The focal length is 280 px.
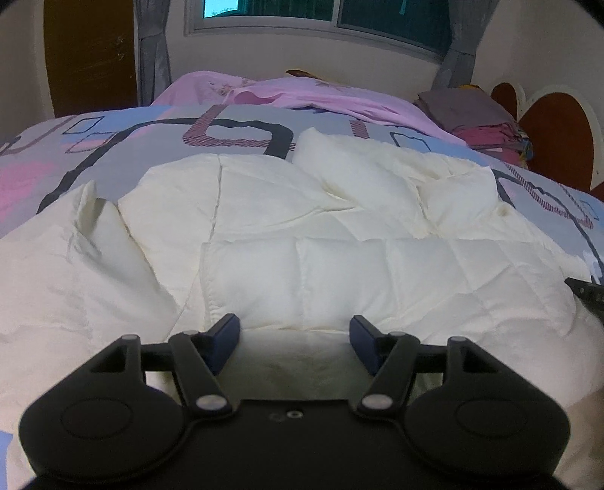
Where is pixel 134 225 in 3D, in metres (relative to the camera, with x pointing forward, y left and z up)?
(0.178, 0.116, 0.022)

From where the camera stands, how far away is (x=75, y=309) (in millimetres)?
118

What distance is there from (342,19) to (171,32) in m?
1.033

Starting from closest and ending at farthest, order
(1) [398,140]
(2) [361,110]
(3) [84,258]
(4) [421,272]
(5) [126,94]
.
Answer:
(3) [84,258] < (4) [421,272] < (1) [398,140] < (2) [361,110] < (5) [126,94]

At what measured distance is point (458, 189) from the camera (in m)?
0.235

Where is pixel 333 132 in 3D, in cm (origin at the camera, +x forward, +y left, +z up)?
(37.8, -5.3, 17.9)

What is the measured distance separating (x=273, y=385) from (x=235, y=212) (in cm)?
11.8

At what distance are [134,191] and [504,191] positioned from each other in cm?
47.9

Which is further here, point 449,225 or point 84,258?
point 449,225

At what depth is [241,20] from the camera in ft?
3.921

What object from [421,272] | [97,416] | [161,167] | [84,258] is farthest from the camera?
[161,167]

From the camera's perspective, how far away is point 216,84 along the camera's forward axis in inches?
31.61

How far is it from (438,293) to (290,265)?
9.9 cm

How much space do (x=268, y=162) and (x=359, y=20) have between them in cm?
171.2

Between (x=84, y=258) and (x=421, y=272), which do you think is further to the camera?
(x=421, y=272)

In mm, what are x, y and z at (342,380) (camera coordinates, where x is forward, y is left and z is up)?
(129, -23, -61)

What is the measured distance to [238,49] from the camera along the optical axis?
130.6 cm

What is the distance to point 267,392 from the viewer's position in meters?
0.121

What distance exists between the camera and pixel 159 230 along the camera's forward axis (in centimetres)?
17.6

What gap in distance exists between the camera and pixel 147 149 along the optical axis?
29.5cm

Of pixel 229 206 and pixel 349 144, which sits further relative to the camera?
pixel 349 144

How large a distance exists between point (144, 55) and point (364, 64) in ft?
4.323

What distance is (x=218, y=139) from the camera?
12.85 inches
